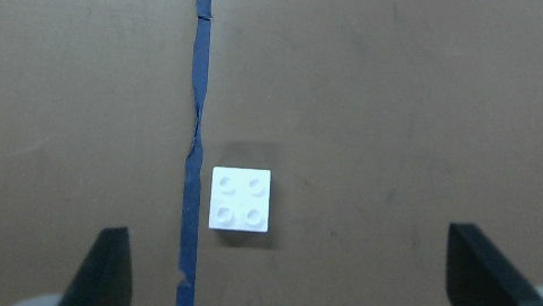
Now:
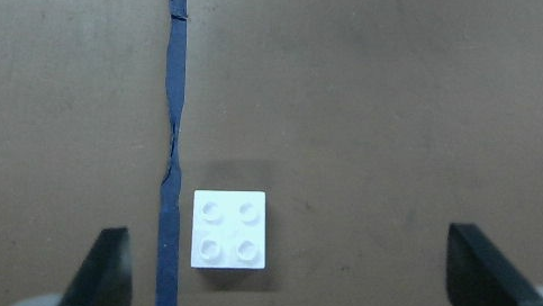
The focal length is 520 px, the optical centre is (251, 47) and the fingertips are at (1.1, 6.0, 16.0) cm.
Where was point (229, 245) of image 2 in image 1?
[240, 212]
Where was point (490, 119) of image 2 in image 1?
[466, 117]
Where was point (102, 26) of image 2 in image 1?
[140, 23]
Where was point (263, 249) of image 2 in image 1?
[267, 216]
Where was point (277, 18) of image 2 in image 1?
[288, 21]
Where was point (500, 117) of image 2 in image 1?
[475, 115]
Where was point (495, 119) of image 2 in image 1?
[470, 117]
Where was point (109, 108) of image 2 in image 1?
[145, 94]
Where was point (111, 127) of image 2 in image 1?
[146, 110]
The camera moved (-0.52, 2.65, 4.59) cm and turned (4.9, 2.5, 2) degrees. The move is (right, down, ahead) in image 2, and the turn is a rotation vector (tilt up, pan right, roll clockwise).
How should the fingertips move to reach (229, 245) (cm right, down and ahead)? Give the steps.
Same point in image 1: (240, 212)
Lens distortion: small
With the camera's turn undone = (240, 212) rotated by (-4.9, -2.5, -2) degrees = (223, 263)
Parallax in y = 263 - 245 = 18 px
Pixels from centre = 263 - 47 = 216 px
Depth = (focal length * move down - pixels from centre * move ahead) / parallax = (520 * 2.65 - 216 * 4.59) / 18 = (1378 - 991.44) / 18 = 386.56 / 18 = 21.5 cm
Right of the camera = (x - centre x) * depth / focal length = (229 - 251) * 21.5 / 520 = -0.9 cm
Down from the camera = (y - centre y) * depth / focal length = (245 - 47) * 21.5 / 520 = 8.2 cm
Offset = (right, down, depth) - fingertips = (-0.9, 8.2, 21.5) - (1.1, 6.0, 16.0) = (-2.0, 2.2, 5.5) cm
Between the fingers? no
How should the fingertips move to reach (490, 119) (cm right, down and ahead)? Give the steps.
Same point in image 1: (466, 117)
Lens distortion: small
With the camera's turn undone = (466, 117) rotated by (-4.9, -2.5, -2) degrees = (446, 154)
Parallax in x = 446 - 490 = -44 px
Pixels from centre = 446 - 251 = 195 px
Depth = (focal length * move right - pixels from centre * move ahead) / parallax = (520 * (-0.52) - 195 * 4.59) / (-44) = (-270.4 - 895.05) / (-44) = -1165.45 / (-44) = 26.5 cm
Right of the camera = (x - centre x) * depth / focal length = (490 - 251) * 26.5 / 520 = 12.2 cm
Down from the camera = (y - centre y) * depth / focal length = (119 - 47) * 26.5 / 520 = 3.7 cm
Offset = (right, down, depth) - fingertips = (12.2, 3.7, 26.5) - (1.1, 6.0, 16.0) = (11.1, -2.3, 10.5) cm
Between the fingers? no
